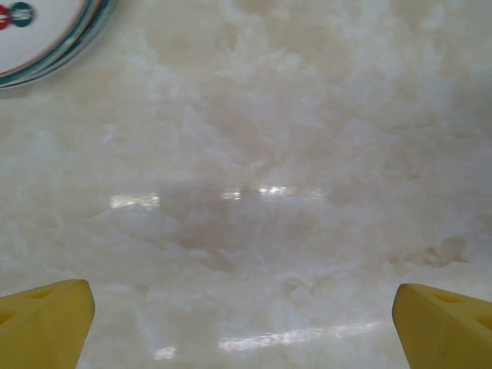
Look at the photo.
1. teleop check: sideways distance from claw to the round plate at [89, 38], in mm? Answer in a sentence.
The lateral move that lines the hand up with the round plate at [89, 38] is 104 mm to the left.
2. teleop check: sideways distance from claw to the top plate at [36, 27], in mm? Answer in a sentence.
The lateral move that lines the hand up with the top plate at [36, 27] is 140 mm to the left.
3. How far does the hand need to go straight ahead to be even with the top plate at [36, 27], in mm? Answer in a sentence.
Ignoring sideways offset, the top plate at [36, 27] is ahead of the fingertips along the approach axis by 158 mm.
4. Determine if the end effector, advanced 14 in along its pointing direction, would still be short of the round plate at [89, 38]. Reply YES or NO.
NO
